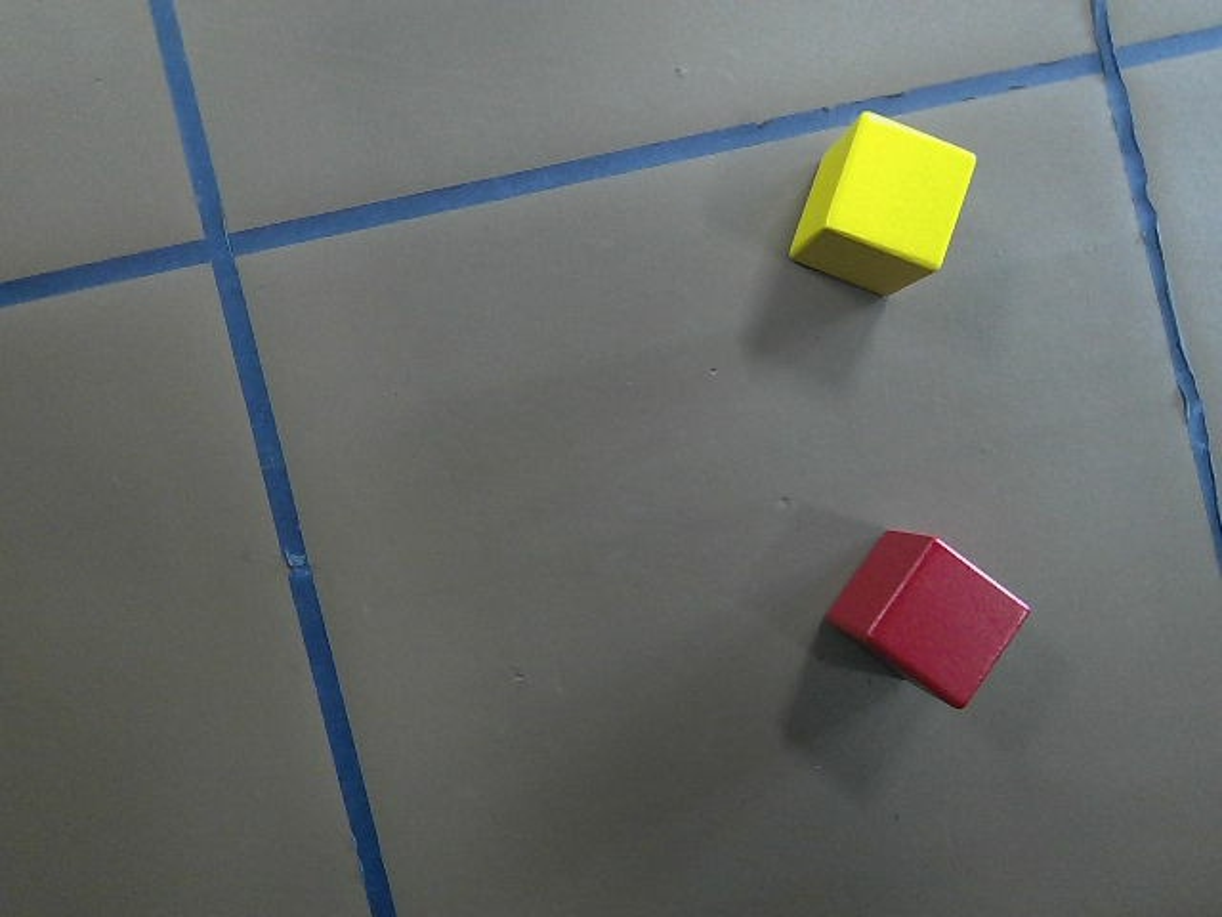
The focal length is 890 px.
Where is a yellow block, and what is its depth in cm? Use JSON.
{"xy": [875, 228], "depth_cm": 34.0}
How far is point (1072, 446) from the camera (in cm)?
39.7
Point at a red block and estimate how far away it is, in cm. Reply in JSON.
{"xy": [919, 602], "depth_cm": 34.0}
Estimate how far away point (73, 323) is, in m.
0.36
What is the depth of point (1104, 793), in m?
0.40
